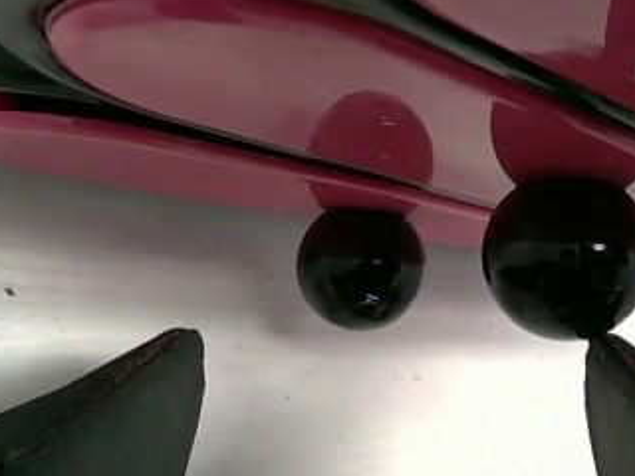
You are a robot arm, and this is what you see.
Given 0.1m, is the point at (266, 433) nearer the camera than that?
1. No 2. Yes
1
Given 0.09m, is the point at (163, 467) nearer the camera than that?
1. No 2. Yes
1
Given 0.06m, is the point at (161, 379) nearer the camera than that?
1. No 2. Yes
1
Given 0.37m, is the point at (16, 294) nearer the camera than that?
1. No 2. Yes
2
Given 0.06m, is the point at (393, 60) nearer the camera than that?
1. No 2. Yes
1
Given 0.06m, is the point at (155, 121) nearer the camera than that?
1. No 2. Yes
1
